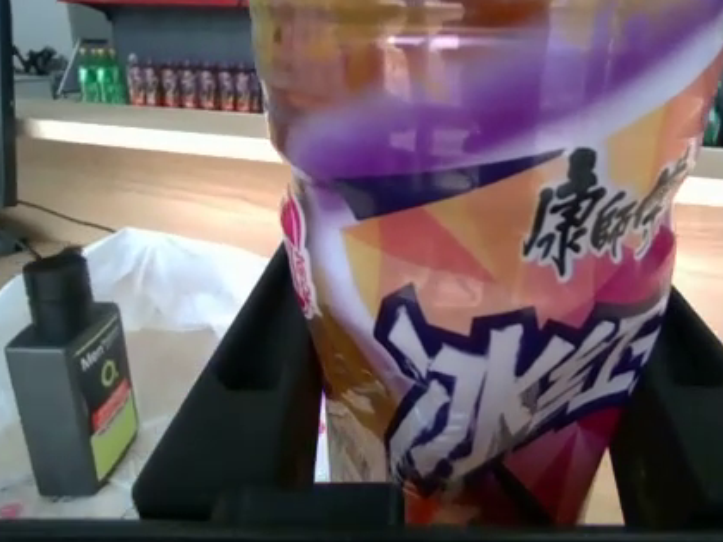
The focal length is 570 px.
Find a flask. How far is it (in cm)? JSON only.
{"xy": [73, 388], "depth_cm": 30.2}
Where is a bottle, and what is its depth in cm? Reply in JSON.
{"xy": [484, 226], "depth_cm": 6.4}
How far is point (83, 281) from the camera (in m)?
0.32
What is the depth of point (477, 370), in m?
0.07
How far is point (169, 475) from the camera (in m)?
0.07
